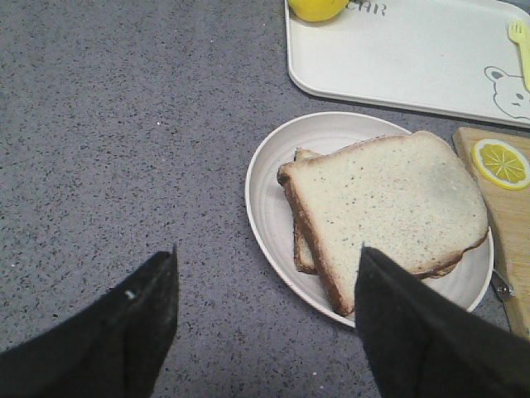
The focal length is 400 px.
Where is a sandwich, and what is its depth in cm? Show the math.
Position in the image: (377, 215)
Edge pixels: (295, 245), (464, 172)
Apparent span = sqrt((464 - 295)**2 + (245 - 172)**2) = 184 px
Physical span ~ 14.4 cm
Distance = focal length * physical span / apparent span = 400 * 14.4 / 184 = 31.3 cm
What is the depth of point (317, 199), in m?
0.286
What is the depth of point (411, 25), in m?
0.540
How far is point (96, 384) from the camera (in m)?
0.070
